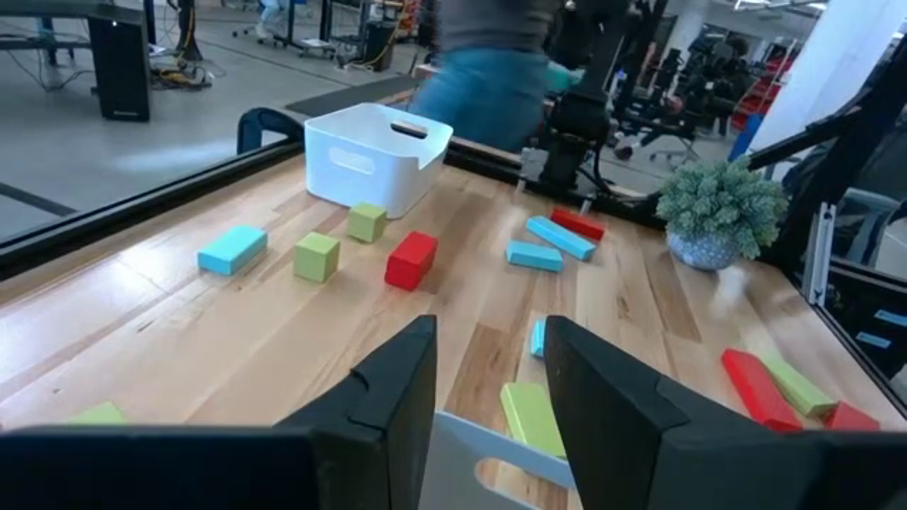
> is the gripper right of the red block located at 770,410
No.
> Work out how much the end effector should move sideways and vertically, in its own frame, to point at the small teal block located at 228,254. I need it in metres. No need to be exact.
Left: 0.20 metres and down: 0.07 metres.
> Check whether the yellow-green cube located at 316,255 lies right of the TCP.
No.
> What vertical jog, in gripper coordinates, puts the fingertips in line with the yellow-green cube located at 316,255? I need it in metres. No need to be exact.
Down: 0.07 metres.
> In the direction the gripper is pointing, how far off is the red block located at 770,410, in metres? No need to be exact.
0.20 metres.
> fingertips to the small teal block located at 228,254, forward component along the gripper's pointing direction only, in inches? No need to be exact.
10 inches.
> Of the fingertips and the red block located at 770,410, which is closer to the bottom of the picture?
The red block located at 770,410.
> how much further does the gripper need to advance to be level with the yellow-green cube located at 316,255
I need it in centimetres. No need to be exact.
26 centimetres.
